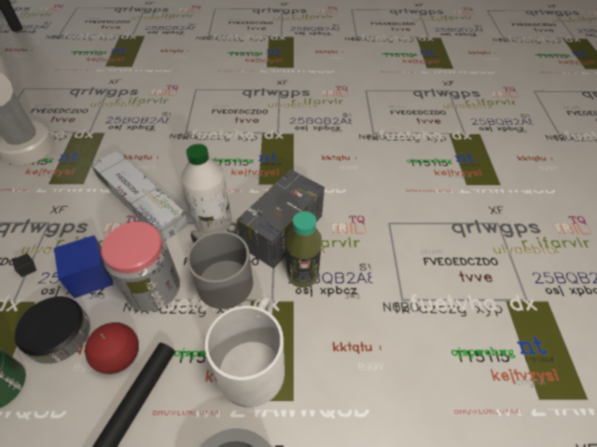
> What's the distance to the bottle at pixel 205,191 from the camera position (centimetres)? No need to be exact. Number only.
62
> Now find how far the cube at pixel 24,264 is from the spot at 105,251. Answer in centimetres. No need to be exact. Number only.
19
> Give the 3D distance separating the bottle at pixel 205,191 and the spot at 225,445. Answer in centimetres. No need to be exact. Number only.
33
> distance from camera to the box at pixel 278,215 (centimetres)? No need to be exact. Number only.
64
